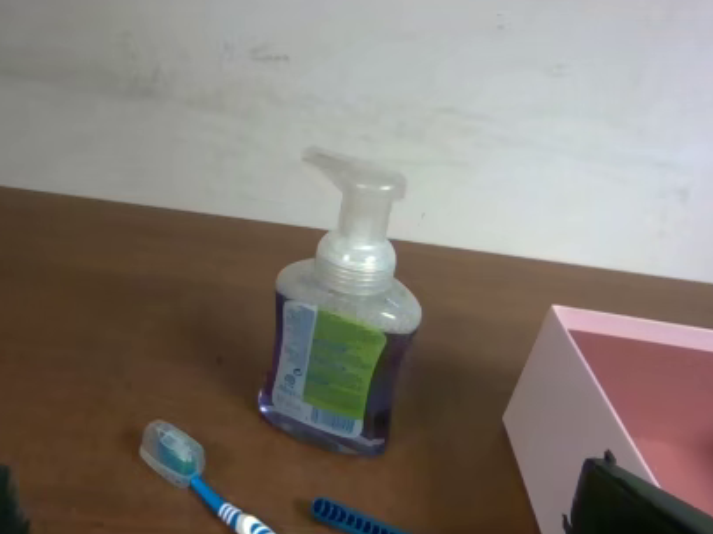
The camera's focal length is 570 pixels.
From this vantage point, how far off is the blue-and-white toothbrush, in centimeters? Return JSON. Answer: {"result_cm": 29.9}
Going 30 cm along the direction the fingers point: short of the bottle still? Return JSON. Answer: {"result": false}
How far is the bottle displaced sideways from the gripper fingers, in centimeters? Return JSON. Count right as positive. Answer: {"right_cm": 2.4}
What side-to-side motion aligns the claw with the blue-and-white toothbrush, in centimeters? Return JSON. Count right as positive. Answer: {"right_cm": -6.8}
